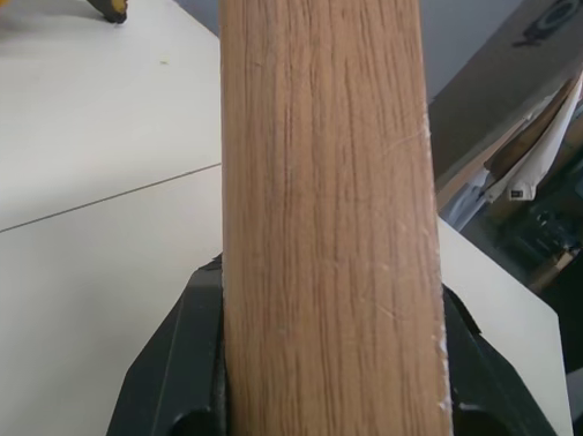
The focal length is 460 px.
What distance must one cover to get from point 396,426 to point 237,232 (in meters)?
0.033

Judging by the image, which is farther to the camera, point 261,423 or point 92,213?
point 92,213

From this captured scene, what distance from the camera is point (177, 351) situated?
66mm

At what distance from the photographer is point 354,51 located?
6.6cm

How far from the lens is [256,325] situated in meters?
0.061

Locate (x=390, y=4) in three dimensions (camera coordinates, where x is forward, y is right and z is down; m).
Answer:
(0.069, 0.014, -0.032)

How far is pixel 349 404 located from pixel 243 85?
0.154ft

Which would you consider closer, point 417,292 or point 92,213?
point 417,292

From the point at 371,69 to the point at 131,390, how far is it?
0.185 feet

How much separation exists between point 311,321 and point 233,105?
0.034 metres

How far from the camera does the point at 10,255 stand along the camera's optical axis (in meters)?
0.218

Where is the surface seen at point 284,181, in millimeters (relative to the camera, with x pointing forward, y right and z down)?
(63, -1, -5)

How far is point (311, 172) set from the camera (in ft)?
0.205

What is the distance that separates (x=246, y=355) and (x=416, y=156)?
0.036m

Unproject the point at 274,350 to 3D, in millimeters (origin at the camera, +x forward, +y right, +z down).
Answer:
(60, -2, 18)

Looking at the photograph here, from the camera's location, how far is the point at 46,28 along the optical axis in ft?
1.353

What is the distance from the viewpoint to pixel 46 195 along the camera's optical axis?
0.262 meters

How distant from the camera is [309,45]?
0.216ft

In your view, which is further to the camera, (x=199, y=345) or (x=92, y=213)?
(x=92, y=213)

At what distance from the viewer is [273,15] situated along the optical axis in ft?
0.219
